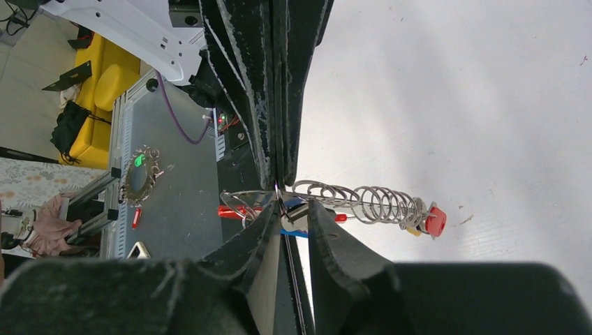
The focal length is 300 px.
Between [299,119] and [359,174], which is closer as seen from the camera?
[299,119]

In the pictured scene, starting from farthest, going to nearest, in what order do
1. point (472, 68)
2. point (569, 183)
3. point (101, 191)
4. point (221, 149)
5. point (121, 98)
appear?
point (121, 98), point (101, 191), point (221, 149), point (472, 68), point (569, 183)

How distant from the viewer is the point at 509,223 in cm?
32.8

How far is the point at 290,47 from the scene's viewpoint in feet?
0.36

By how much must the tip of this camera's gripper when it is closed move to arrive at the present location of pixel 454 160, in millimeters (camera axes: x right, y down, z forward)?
(200, -30, 227)

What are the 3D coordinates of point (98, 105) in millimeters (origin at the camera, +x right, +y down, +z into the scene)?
(-1491, -490, 2246)

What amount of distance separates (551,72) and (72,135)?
271.6cm

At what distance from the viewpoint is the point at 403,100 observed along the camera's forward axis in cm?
43.5

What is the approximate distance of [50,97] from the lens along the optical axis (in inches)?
96.22

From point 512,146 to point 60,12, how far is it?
0.57 meters

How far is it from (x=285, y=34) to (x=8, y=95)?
304.6cm

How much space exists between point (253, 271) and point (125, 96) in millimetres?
1084

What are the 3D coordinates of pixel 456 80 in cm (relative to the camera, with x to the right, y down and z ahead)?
(21.5, -12.0, 40.1)

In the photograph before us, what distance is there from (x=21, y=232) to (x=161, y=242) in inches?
21.50

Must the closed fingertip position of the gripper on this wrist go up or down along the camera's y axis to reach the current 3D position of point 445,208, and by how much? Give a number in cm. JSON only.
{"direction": "down", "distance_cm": 2.9}

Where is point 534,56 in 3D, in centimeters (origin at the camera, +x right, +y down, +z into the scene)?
(28.5, -13.6, 35.7)

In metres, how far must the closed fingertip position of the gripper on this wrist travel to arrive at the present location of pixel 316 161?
0.34

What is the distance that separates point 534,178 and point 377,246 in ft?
0.64

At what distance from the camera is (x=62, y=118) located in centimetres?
228.4

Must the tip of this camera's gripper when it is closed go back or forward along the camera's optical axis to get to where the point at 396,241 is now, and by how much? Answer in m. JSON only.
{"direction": "forward", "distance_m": 0.240}

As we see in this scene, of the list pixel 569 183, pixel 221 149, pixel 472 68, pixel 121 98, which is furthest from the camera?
pixel 121 98

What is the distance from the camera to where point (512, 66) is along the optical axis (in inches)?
14.46

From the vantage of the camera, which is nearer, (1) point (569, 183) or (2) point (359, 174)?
(1) point (569, 183)

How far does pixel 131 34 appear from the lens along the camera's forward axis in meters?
0.43

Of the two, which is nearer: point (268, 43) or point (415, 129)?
point (268, 43)

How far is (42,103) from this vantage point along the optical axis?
238.5cm

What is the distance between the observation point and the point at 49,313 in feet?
0.10
